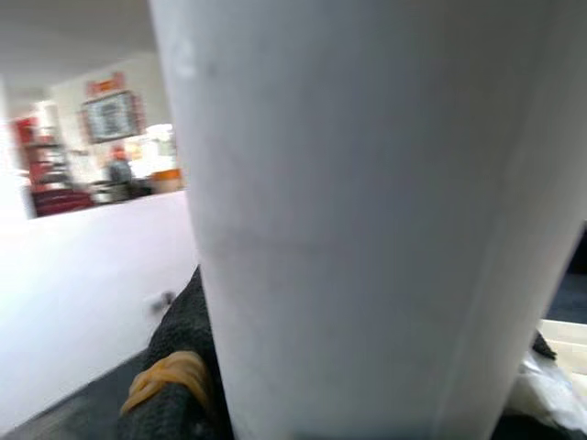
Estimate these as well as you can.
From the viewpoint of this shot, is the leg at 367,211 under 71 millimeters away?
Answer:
yes
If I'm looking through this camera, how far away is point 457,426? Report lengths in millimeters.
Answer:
64 millimeters
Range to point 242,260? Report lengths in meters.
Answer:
0.052 meters
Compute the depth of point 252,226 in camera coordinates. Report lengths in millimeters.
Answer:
48 millimeters
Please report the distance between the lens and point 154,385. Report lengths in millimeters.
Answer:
65 millimeters
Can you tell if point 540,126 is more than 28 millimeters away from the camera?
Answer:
yes
